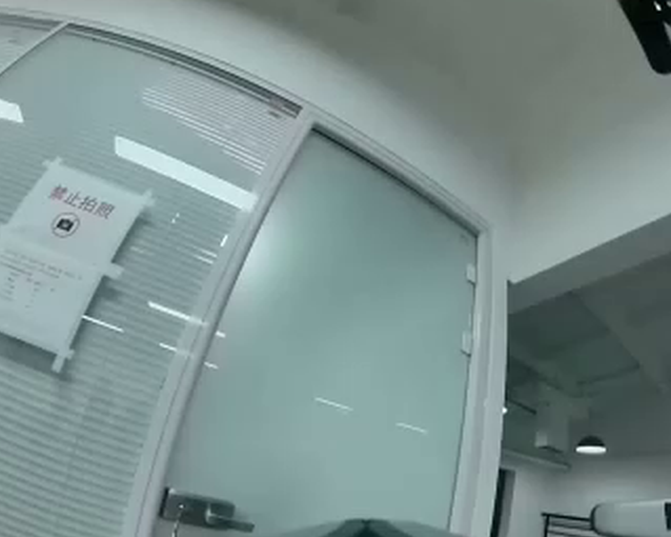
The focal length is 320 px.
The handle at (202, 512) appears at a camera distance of 52.4 centimeters.
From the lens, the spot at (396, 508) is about 69.3 centimeters away.
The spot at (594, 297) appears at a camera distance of 288.0 centimeters.
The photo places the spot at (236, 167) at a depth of 98.2 centimeters.
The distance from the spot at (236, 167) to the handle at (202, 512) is 93.0 centimeters.
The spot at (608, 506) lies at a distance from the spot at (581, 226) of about 135.6 centimeters.
